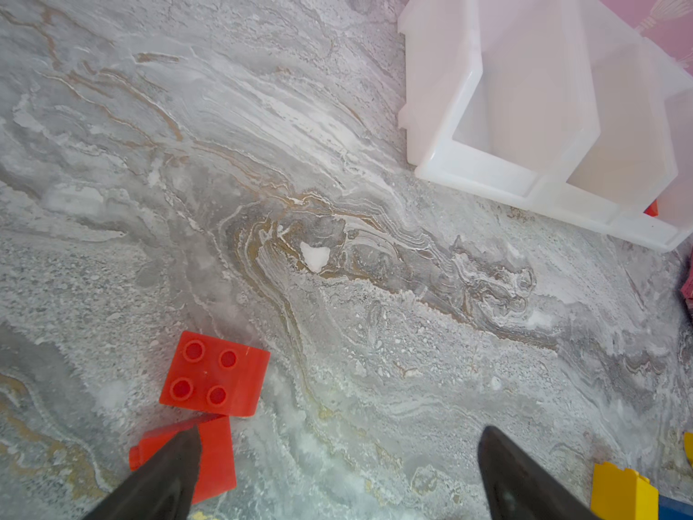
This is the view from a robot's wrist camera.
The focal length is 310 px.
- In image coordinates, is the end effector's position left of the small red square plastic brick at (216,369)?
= No.
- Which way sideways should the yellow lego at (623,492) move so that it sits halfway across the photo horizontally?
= left
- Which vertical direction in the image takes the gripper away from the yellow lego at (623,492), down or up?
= up
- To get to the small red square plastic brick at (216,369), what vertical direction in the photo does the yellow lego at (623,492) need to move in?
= up
